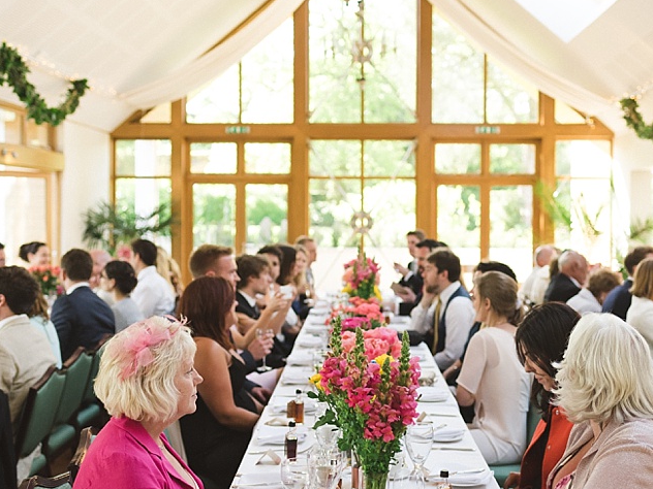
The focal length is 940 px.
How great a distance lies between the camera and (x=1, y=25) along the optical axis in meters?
9.33

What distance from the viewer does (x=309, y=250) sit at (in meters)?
11.5

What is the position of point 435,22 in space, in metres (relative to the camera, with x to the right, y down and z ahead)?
(1.76, -3.60, 15.01)

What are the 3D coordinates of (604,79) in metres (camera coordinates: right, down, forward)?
(3.98, -2.35, 13.18)

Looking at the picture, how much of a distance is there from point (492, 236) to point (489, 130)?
5.67 ft

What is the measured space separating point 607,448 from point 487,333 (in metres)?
2.16

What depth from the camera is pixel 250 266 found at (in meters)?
7.19

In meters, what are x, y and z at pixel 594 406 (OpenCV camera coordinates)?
(0.70, 0.43, 2.43)

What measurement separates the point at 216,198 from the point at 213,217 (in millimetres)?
309

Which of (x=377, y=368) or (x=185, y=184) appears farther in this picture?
(x=185, y=184)

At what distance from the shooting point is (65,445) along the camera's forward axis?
539 cm

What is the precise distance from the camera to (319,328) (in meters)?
8.17

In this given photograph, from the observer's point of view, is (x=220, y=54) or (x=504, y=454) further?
(x=220, y=54)

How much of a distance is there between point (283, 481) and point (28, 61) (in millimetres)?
8586

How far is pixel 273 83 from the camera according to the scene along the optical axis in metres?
15.2

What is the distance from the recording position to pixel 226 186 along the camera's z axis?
50.4 feet

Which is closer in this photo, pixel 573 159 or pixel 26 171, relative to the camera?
pixel 26 171

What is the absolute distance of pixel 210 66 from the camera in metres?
13.8

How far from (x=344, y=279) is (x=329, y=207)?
24.0 ft

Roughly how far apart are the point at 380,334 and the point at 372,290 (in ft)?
16.5

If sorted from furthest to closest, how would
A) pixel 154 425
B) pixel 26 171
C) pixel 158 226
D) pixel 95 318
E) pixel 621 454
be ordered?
pixel 158 226 > pixel 26 171 > pixel 95 318 > pixel 154 425 > pixel 621 454

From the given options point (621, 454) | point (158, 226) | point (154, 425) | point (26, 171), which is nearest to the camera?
point (621, 454)

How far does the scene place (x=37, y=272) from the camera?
8.38m
